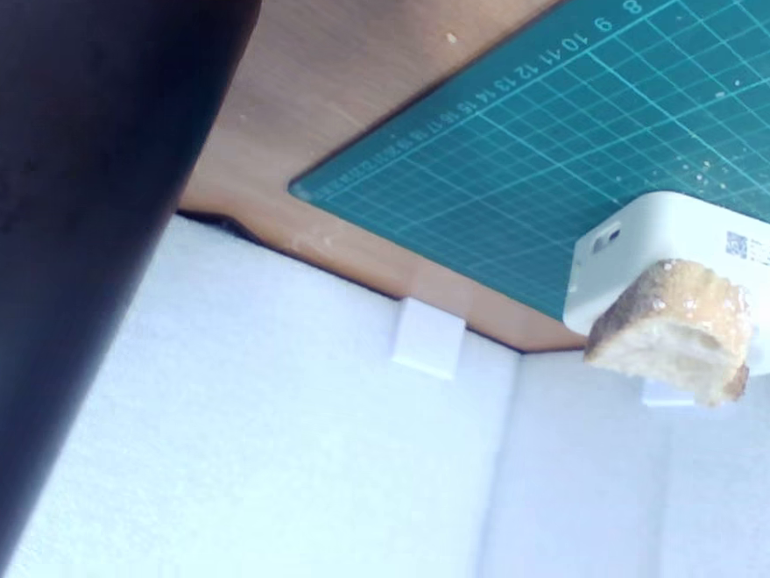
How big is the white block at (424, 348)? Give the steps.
Actual size ≈ 6.2 cm
Opposite edges: (420, 370), (434, 308)
Size in the image = √((434 − 420)² + (370 − 308)²) = 64 px
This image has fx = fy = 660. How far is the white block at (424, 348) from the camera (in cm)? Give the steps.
Distance = focal length × actual size / size in the image = 660 × 6.2 / 64 = 63.9 cm
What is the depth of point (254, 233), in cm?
56.8
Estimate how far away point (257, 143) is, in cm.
41.8
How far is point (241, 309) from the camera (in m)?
0.560
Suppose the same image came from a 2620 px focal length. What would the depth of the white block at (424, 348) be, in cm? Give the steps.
Distance = focal length × actual size / size in the image = 2620 × 6.2 / 64 = 253.8 cm
